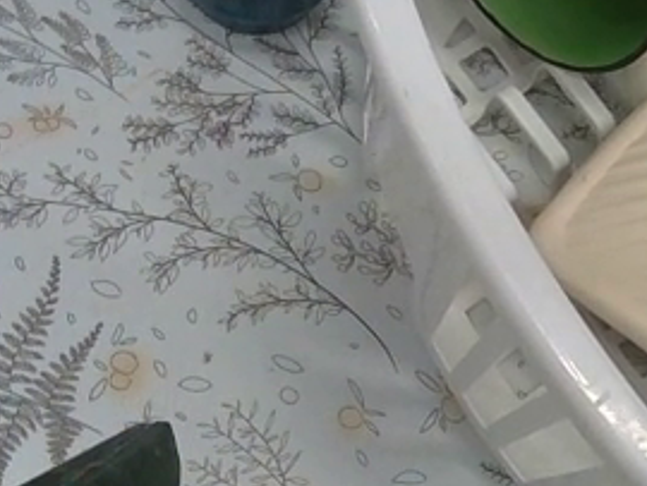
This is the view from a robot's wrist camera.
Please report the distance between the lens and the point at (286, 37). Measure in cm.
=> 37.7
Please report the distance between the lens and the point at (478, 480). Measure in cm.
=> 32.1
Please report the distance between the lens and the point at (238, 360). Measure in cm.
=> 32.9
Please report the distance between the lens and the point at (212, 448). Measure in cm.
=> 31.7
Please report the distance between the lens and the point at (348, 410). Measure in cm.
=> 32.6
Please report the distance between the lens and the point at (111, 391). Measure in cm.
=> 32.1
